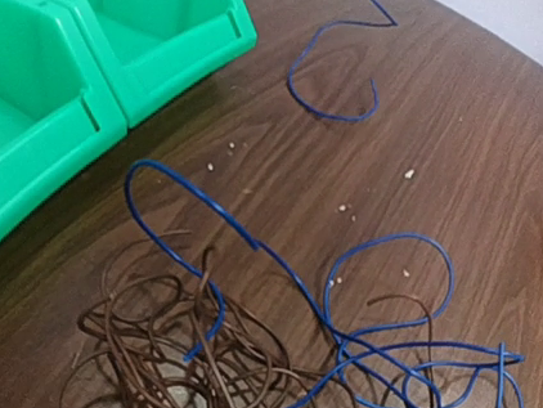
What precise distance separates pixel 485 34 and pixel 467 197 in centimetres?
33.5

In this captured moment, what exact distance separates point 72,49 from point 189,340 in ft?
0.453

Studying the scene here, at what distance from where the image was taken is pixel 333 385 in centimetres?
17.1

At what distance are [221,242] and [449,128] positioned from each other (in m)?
0.208

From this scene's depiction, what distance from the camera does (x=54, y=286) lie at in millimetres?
173

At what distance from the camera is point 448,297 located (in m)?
0.210

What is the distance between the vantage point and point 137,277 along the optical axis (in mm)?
185

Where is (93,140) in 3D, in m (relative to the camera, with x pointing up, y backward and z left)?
(0.029, -0.185, 0.081)

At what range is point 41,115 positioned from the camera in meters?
0.218

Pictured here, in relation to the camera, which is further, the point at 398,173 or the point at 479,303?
the point at 398,173

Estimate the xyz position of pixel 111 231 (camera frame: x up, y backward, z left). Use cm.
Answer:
(-1.2, -19.7, 7.6)

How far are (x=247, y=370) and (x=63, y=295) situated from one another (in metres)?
0.086

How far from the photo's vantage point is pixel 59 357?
155 mm

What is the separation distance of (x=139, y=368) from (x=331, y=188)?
0.465ft

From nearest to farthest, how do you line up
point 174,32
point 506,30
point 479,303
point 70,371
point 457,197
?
point 70,371
point 479,303
point 457,197
point 174,32
point 506,30

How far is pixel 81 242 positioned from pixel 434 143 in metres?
0.238

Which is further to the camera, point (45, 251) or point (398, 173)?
point (398, 173)

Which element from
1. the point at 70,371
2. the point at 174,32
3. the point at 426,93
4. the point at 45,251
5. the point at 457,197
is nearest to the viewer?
the point at 70,371

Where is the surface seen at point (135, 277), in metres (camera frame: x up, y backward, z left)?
(-0.032, -0.185, 0.061)

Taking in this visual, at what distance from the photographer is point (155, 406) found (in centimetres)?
14.9

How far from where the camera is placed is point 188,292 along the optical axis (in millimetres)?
186

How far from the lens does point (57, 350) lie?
0.512 ft

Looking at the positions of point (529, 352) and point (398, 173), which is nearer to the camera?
point (529, 352)
